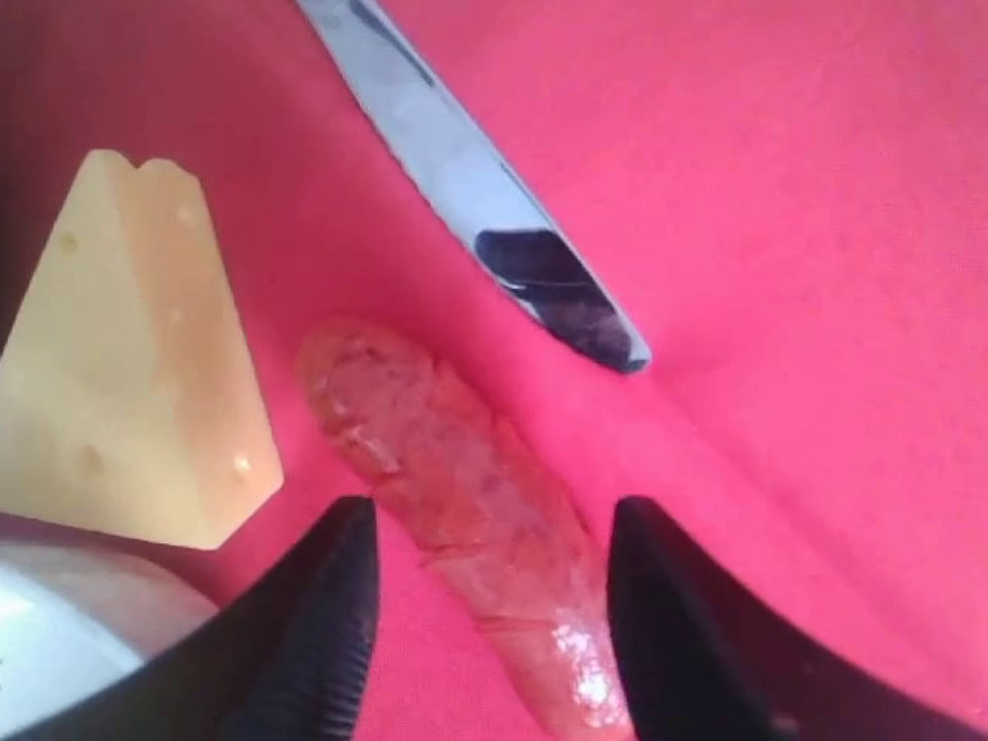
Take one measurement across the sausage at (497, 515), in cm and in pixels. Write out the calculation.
Physical size ≈ 2.9 cm
Endpoints: (424, 570), (553, 474)
Size in the image = √((553 − 424)² + (570 − 474)²) = 161 px
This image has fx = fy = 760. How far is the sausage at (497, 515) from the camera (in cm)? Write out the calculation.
Depth = focal length × physical size / size in the image = 760 × 2.9 / 161 = 13.7 cm
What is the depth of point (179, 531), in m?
0.14
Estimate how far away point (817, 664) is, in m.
0.07
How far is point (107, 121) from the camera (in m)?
0.16
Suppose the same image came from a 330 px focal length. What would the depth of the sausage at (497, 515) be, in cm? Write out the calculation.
Depth = focal length × physical size / size in the image = 330 × 2.9 / 161 = 5.9 cm
